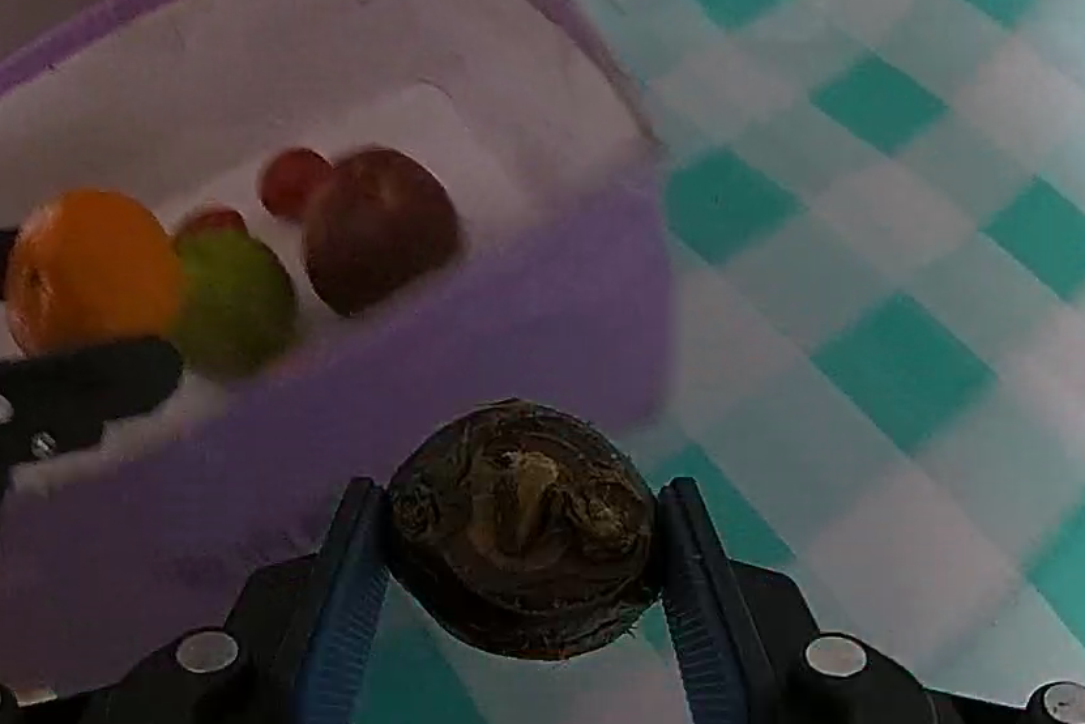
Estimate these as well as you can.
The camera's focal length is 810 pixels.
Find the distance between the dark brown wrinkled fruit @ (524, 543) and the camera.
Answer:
106mm
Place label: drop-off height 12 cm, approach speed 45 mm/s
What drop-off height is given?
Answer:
12 cm
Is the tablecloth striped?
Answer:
No, it's checked.
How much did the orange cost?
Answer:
I can't tell its price from the photo.
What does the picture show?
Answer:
A gripper holds a dark brown, rough round item over a checked cloth, near a purple-edged container with several pieces of fruit and another black gripper reaching in at the left.
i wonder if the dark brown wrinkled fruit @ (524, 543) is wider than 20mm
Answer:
Yep
